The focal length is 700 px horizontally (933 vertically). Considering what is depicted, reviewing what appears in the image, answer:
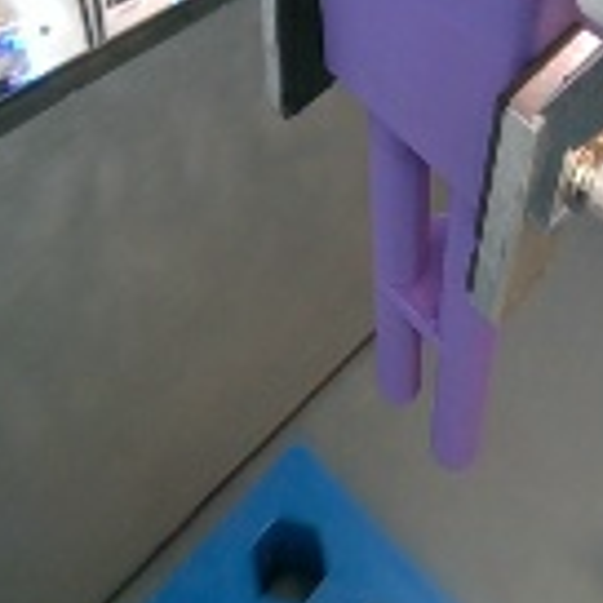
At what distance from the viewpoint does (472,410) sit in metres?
0.195

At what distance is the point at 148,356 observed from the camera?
1.451ft

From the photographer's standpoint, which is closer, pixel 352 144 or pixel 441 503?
pixel 441 503

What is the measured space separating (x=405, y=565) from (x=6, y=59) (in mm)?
544

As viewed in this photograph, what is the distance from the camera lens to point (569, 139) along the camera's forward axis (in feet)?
0.360

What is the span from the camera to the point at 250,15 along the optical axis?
48.9 centimetres

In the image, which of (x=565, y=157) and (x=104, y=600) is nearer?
(x=565, y=157)

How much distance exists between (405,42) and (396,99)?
0.012 m

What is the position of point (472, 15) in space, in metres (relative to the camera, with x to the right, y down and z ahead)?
(0.029, -0.036, 0.116)

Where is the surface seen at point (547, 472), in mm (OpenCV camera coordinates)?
(170, 89, 467)

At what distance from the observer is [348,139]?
52.4 cm

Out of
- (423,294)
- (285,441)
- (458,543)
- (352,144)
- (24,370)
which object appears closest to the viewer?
(423,294)

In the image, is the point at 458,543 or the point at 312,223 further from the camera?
the point at 312,223

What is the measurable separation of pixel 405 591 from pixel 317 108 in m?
0.268

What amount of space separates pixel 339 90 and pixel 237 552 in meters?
0.267

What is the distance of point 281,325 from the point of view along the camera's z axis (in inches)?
19.33

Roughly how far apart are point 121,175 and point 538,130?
1.202 ft

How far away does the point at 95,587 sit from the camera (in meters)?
0.420

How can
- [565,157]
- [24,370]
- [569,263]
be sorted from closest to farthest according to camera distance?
[565,157], [24,370], [569,263]

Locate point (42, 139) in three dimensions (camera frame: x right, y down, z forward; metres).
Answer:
(-0.150, -0.071, 0.417)

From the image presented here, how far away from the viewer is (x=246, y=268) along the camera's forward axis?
47.9 cm

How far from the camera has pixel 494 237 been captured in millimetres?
123

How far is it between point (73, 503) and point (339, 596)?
16.2 centimetres
